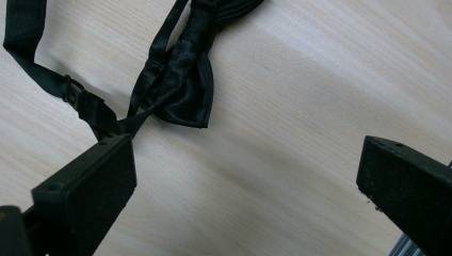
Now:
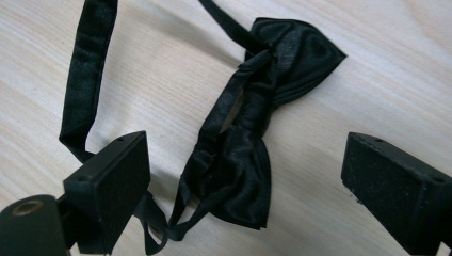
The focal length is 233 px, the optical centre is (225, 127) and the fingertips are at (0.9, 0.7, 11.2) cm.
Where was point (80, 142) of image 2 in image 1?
[28, 54]
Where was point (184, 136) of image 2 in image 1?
[136, 55]
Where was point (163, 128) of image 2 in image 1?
[116, 48]
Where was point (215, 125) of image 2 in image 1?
[163, 40]
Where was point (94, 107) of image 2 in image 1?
[41, 16]
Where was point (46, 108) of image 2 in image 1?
out of view
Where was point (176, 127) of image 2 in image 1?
[128, 47]
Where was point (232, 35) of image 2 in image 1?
out of view
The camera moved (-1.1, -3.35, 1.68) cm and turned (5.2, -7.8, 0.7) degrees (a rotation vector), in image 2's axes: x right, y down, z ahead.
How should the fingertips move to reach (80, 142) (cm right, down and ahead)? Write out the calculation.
In image 1: (28, 54)
Lens distortion: small
Corrected for the turn = (28, 54) rotated by (-5.2, 7.8, -0.7) degrees = (80, 84)
Shift in y = 84 − 142 = -58 px
Pixels from centre = 84 − 127 = -43 px
Depth = (focal length × move down − pixels from centre × move ahead) / shift = (233 × (-3.35) − (-43) × 1.68) / (-58) = (-780.55 − (-72.24)) / (-58) = -708.31 / (-58) = 12.2 cm
Right of the camera = (x − centre x) × depth / focal length = (80 − 225) × 12.2 / 233 = -7.6 cm
Down from the camera = (y − centre y) × depth / focal length = (142 − 127) × 12.2 / 233 = 0.8 cm
Offset = (right, down, depth) − fingertips = (-7.6, 0.8, 12.2) − (0.9, 0.7, 11.2) = (-8.5, 0.1, 1.0) cm
Would closing now pinch that exact spot? no
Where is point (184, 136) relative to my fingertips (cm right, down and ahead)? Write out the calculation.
In image 1: (136, 55)
Lens distortion: small
Corrected for the turn = (136, 55) rotated by (-5.2, 7.8, -0.7) degrees = (172, 81)
Shift in y = 81 − 136 = -55 px
Pixels from centre = 81 − 127 = -46 px
Depth = (focal length × move down − pixels from centre × move ahead) / shift = (233 × (-3.35) − (-46) × 1.68) / (-55) = (-780.55 − (-77.28)) / (-55) = -703.27 / (-55) = 12.8 cm
Right of the camera = (x − centre x) × depth / focal length = (184 − 225) × 12.8 / 233 = -2.3 cm
Down from the camera = (y − centre y) × depth / focal length = (136 − 127) × 12.8 / 233 = 0.5 cm
Offset = (right, down, depth) − fingertips = (-2.3, 0.5, 12.8) − (0.9, 0.7, 11.2) = (-3.2, -0.2, 1.6) cm
Would closing now pinch that exact spot? no
